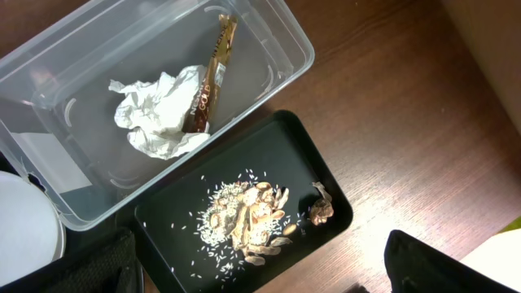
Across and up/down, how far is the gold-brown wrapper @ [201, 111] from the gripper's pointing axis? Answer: 7.3 centimeters to the left; 2.7 centimeters down
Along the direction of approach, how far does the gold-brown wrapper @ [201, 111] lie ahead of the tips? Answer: 24.9 centimeters
